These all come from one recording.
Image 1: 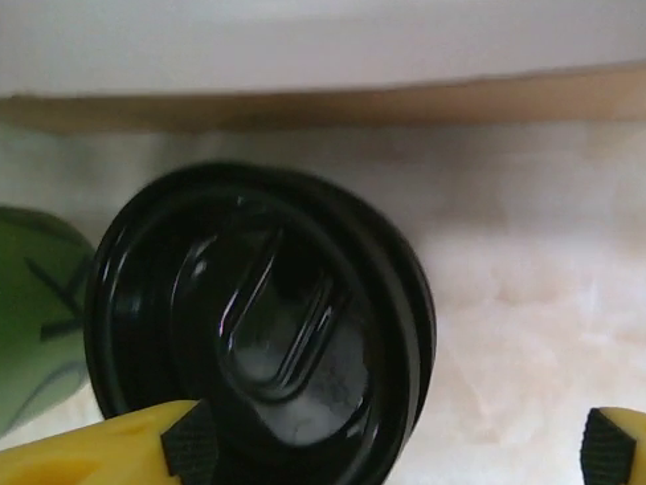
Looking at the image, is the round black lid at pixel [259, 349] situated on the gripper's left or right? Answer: left
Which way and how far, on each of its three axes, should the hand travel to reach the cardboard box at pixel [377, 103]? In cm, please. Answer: left: 0.5 cm, up: 4.7 cm and forward: 5.5 cm
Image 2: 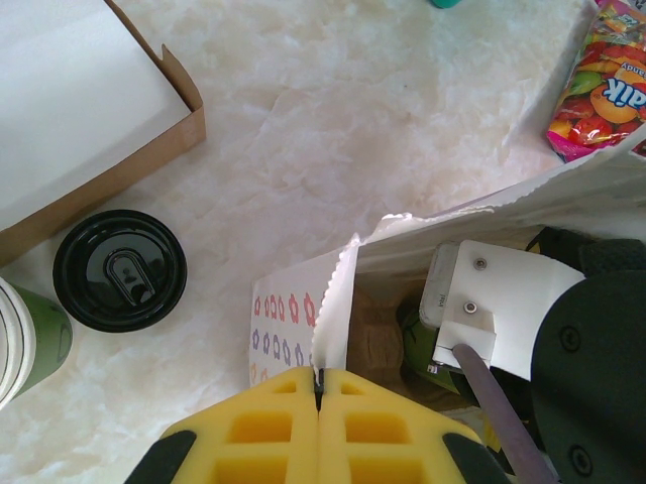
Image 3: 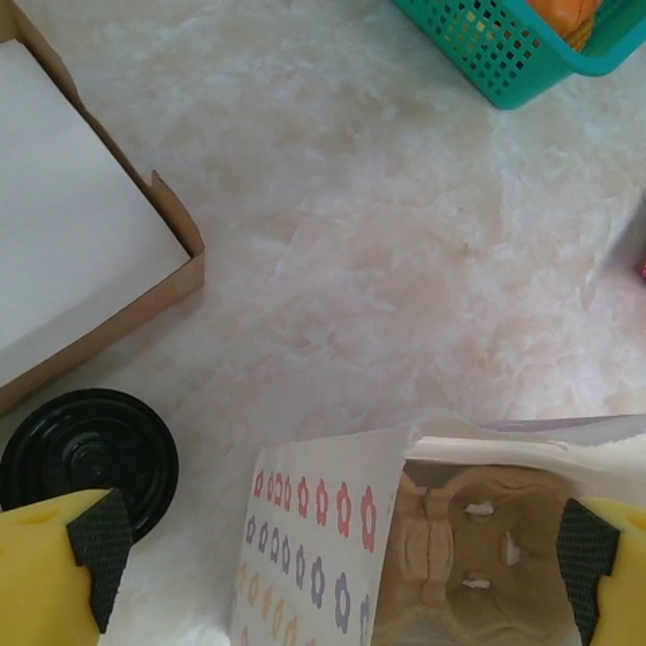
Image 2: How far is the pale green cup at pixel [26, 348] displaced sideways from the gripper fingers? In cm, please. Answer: left: 15.3 cm
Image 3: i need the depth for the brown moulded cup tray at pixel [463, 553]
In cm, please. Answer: approx. 34.3 cm
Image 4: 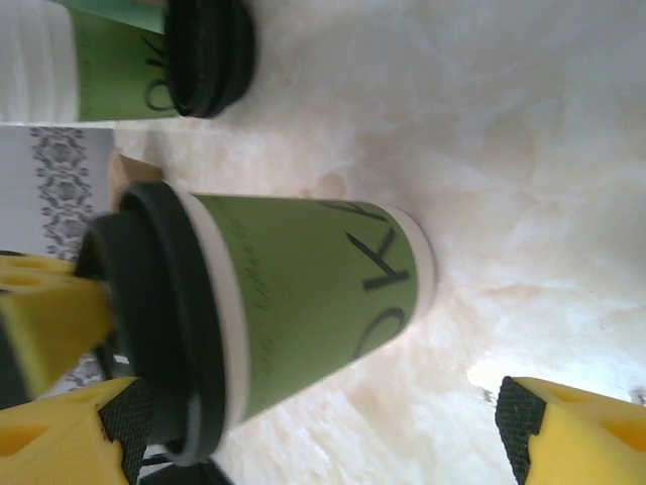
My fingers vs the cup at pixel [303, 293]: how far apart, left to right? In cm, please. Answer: left: 0.6 cm
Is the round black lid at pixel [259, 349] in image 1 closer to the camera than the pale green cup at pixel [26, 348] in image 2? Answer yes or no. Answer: yes
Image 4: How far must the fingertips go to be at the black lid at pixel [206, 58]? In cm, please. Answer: approx. 21.8 cm
